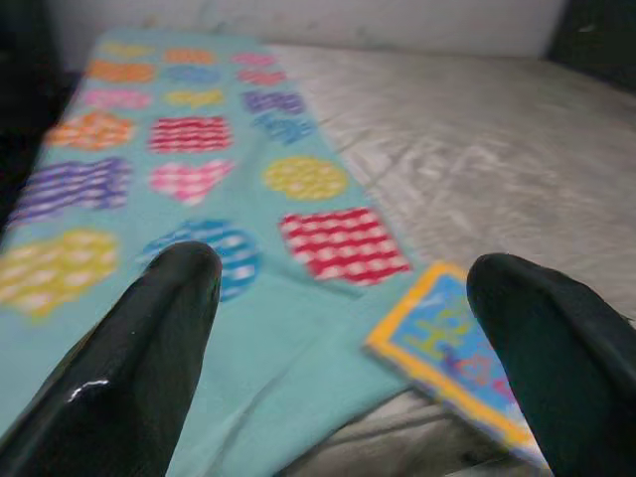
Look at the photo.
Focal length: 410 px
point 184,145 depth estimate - 69.2 centimeters
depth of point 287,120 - 84.5 centimeters
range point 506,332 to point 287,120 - 81.1 centimeters
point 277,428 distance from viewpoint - 31.1 centimeters
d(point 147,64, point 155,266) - 110.5 centimeters
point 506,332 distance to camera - 8.7 centimeters
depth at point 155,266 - 8.5 centimeters
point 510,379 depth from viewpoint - 8.7 centimeters
